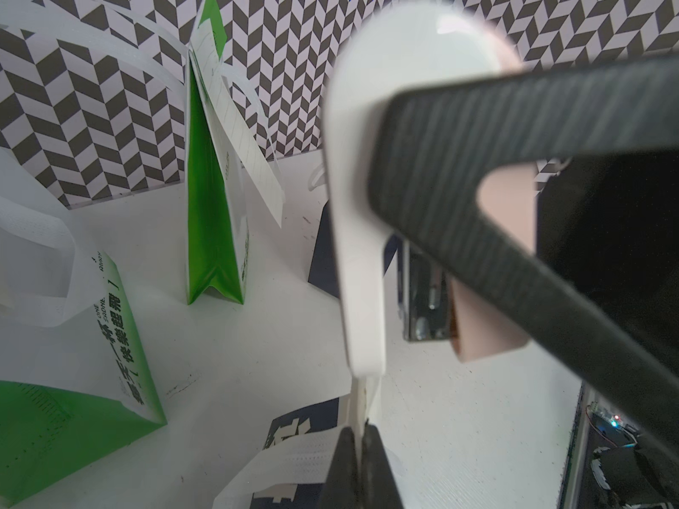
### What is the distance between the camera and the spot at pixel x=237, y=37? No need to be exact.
433 mm

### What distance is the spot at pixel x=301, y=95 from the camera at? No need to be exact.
573 mm

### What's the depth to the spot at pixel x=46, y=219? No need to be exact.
234 mm

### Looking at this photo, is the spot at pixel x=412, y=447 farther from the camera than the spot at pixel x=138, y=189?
no

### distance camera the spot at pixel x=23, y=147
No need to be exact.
347 mm

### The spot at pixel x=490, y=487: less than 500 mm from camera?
yes

